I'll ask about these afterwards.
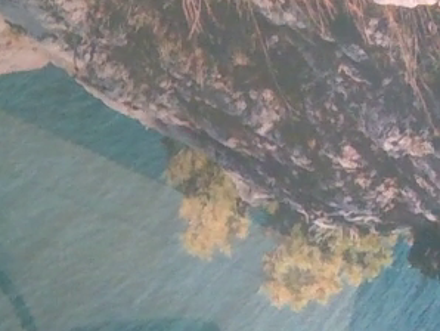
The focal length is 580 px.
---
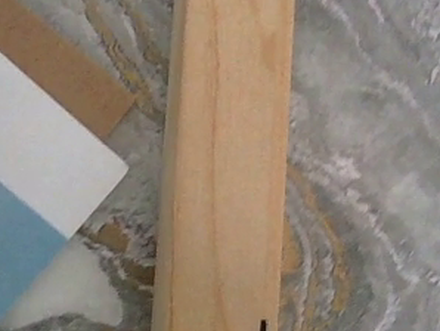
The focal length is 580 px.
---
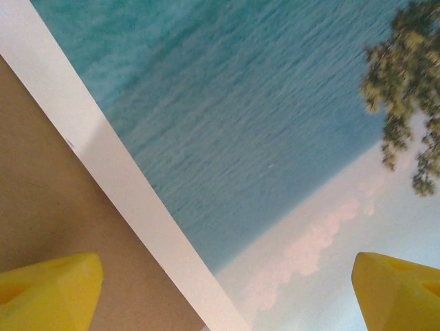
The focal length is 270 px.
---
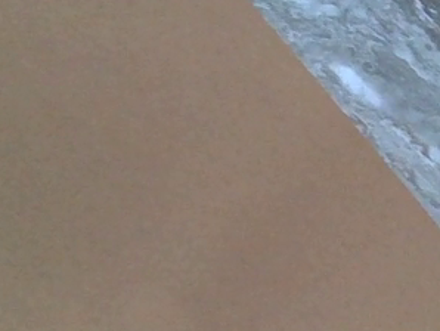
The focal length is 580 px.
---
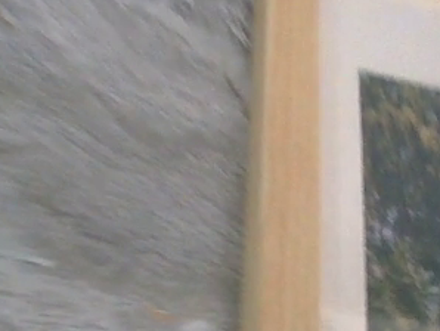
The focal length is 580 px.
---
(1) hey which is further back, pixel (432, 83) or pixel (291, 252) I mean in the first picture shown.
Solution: pixel (432, 83)
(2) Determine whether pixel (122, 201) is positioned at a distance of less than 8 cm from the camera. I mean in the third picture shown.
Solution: no
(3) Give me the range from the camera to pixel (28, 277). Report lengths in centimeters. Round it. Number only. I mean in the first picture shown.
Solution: 10
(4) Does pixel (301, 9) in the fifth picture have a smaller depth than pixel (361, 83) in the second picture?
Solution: no
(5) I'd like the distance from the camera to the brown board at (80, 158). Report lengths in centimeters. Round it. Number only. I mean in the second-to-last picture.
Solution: 24
